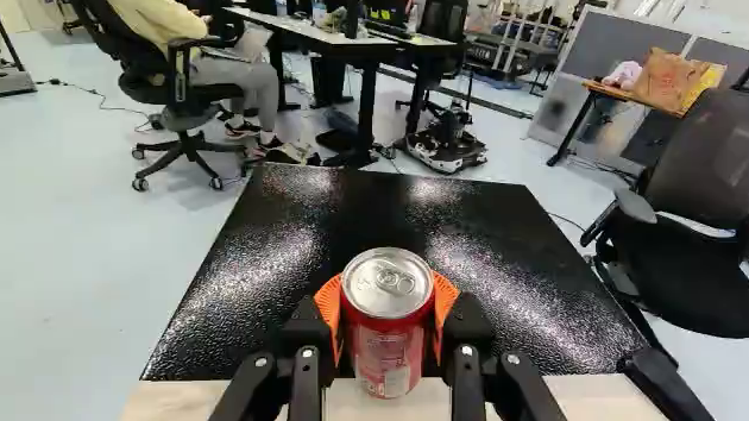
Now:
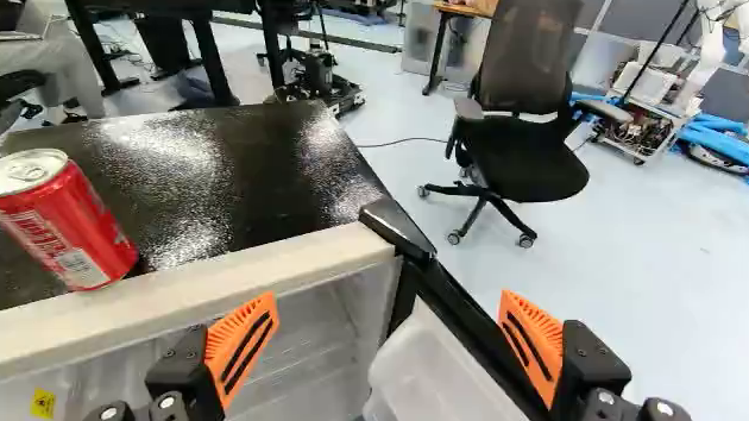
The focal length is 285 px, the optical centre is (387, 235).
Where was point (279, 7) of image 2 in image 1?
[431, 66]
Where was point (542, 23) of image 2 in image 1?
[737, 133]
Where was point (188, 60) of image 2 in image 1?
[340, 96]
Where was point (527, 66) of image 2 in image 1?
[713, 173]
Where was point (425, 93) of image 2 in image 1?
[549, 163]
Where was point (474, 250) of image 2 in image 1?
hidden
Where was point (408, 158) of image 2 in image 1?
hidden
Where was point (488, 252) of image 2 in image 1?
hidden
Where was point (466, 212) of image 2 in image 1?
hidden
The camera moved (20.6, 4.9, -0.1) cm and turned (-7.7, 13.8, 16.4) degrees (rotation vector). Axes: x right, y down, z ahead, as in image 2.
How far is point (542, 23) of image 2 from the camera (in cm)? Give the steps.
Same point in image 1: (737, 133)
Lens distortion: too large to triangulate
Estimated depth ~ 110.7 cm
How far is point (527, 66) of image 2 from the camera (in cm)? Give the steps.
Same point in image 1: (713, 173)
Lens distortion: too large to triangulate
Estimated depth ~ 117.3 cm
